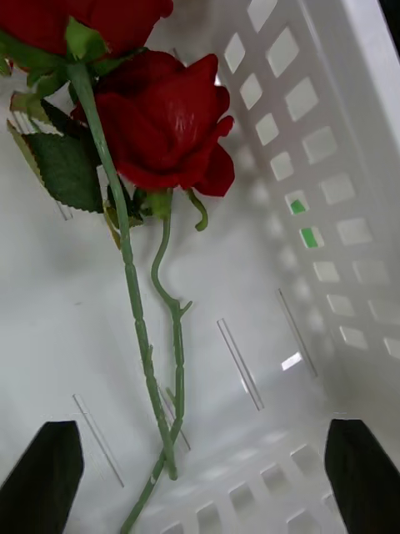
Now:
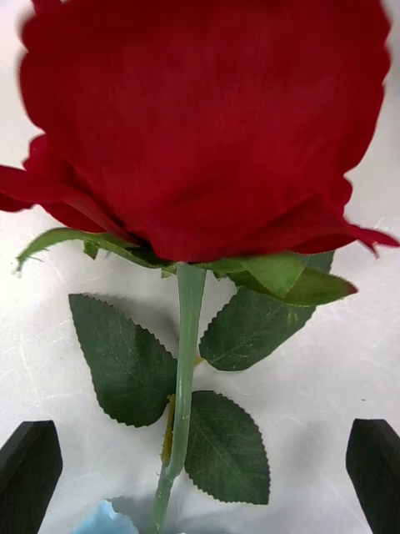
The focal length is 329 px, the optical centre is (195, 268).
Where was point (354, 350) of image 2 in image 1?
out of view
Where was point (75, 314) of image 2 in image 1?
out of view
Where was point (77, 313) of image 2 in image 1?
out of view
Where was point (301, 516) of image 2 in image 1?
out of view
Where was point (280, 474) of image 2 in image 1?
out of view
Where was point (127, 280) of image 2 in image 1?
out of view
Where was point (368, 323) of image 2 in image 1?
out of view
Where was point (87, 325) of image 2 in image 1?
out of view
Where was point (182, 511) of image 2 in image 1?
out of view
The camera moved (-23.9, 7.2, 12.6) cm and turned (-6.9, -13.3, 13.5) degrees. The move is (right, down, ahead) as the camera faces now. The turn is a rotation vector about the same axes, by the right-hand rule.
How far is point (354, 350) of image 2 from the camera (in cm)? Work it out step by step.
Match in image 1: out of view, so can't triangulate
Estimated depth ≈ 12.7 cm
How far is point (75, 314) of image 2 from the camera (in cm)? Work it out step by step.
Match in image 1: out of view, so can't triangulate
Estimated depth ≈ 12.6 cm
